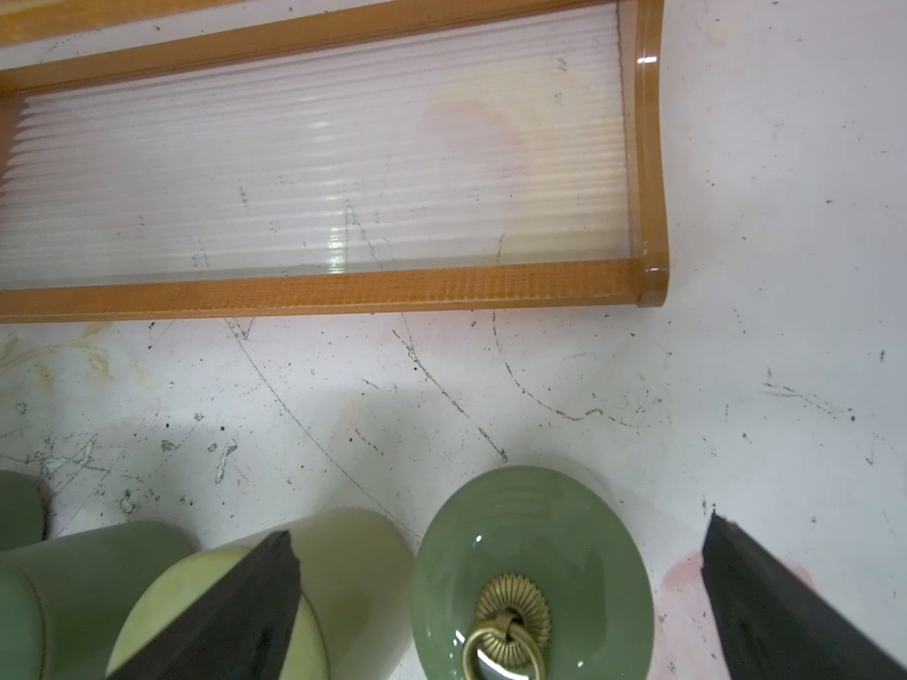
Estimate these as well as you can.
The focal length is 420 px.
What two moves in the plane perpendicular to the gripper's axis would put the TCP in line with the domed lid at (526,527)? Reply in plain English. The in-plane displacement from the gripper axis to the domed lid at (526,527) amounts to 0.9 cm right and 3.5 cm down.
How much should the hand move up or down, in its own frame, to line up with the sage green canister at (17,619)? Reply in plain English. In the end effector's frame, the vertical correction needed to align with the sage green canister at (17,619) is 8.2 cm down.
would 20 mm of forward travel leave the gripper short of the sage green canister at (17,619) yes
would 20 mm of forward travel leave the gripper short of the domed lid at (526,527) yes
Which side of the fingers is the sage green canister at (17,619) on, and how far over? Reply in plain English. Measured left/right from the fingertips, the sage green canister at (17,619) sits 18.3 cm left.
